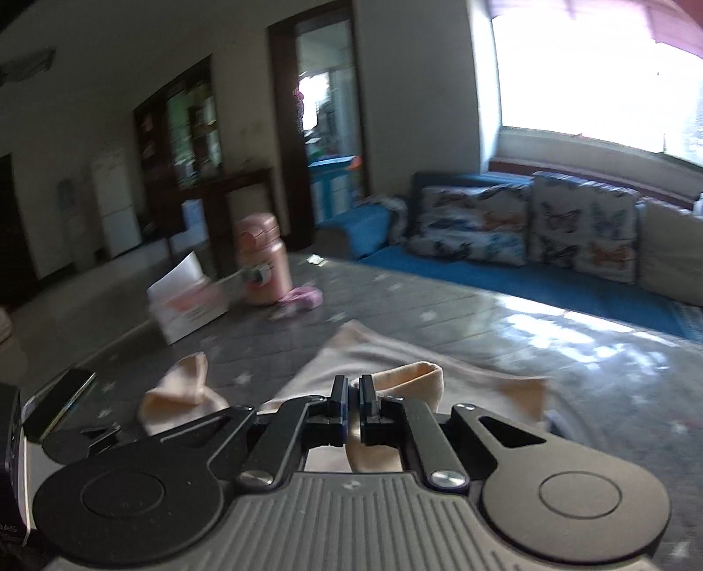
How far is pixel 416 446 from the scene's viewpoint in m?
0.069

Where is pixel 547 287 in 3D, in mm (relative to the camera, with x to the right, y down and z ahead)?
(849, -73, 1235)

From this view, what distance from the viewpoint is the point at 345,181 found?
3654mm

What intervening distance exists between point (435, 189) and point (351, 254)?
2.323 ft

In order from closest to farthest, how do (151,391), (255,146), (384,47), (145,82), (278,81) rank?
(151,391) < (384,47) < (278,81) < (255,146) < (145,82)

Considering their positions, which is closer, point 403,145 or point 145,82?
point 403,145

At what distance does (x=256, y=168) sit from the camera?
2.712m

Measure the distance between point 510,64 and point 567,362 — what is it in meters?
2.657

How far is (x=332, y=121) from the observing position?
383.9cm

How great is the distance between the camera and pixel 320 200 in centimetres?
337.3

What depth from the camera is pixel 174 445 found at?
62 mm

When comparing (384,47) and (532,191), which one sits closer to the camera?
(532,191)

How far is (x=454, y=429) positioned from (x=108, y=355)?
0.596 m

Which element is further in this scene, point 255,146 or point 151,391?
point 255,146

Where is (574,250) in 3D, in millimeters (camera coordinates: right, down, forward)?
(1123, -275, 1352)

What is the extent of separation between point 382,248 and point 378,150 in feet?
2.737

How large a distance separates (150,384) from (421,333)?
1.304ft

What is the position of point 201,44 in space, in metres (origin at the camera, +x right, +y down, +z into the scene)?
(-1.607, -2.791, 2.386)

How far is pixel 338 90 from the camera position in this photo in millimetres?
3713

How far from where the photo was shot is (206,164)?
8.808 ft

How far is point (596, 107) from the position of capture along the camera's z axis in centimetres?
160.9

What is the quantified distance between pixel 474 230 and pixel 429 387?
5.328 ft

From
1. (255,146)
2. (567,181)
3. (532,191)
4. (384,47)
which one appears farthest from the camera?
(255,146)
